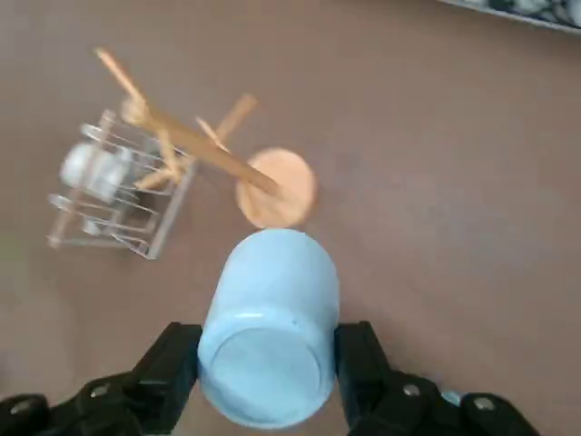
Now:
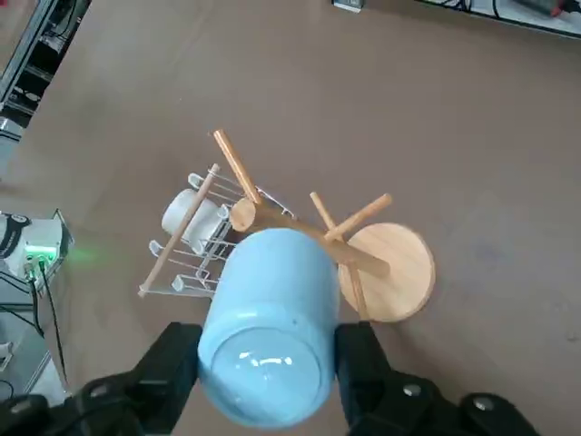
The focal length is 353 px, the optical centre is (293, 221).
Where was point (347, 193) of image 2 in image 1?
[238, 133]
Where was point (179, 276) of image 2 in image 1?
[90, 222]
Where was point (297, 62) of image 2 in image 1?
[178, 22]
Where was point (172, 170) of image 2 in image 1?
[65, 140]
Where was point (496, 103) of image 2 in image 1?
[345, 44]
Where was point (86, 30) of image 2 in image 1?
out of view
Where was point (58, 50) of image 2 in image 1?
out of view
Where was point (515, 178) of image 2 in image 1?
[364, 101]
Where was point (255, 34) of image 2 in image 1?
out of view
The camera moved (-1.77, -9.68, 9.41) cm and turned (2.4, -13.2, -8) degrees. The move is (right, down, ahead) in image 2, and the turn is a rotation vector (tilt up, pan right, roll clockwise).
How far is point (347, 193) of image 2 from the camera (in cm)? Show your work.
Match in image 1: (238, 133)
Lens distortion: small
Without the rotation = (238, 133) rotated by (-2.4, 13.2, 8) degrees = (331, 148)
Shift in y = 148 - 193 = -45 px
Pixels from centre = 148 - 221 = -73 px
Depth = (focal length × move down - pixels from centre × move ahead) / shift = (353 × (-9.68) - (-73) × 9.41) / (-45) = (-3417.04 - (-686.93)) / (-45) = -2730.11 / (-45) = 60.7 cm
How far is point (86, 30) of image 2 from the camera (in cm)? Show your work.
Match in image 1: out of view, so can't triangulate
Depth ≈ 139.9 cm
